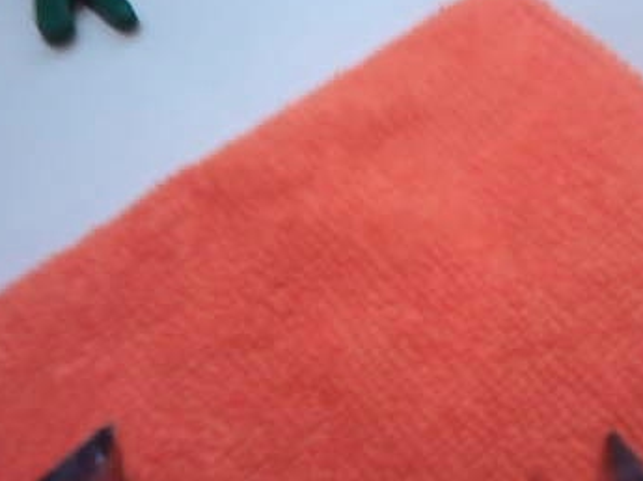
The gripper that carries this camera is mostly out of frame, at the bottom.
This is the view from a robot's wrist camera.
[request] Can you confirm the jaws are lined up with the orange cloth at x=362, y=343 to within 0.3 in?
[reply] nope
